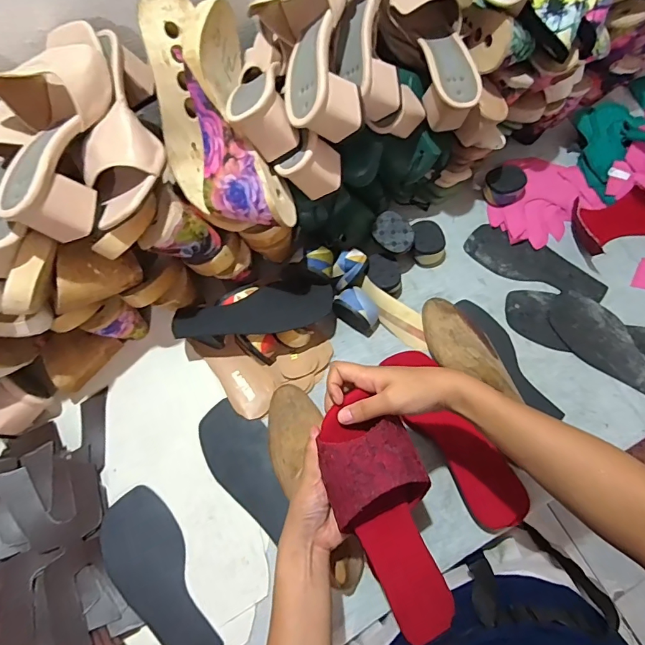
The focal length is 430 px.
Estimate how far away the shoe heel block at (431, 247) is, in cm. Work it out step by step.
Endpoints: (428, 220), (428, 268)
Physical span ≈ 7.2 cm
Span in the image = 268 − 220 = 48 px
Depth = focal length × physical span ÷ span in the image = 430 × 7.2 ÷ 48 = 64.5 cm
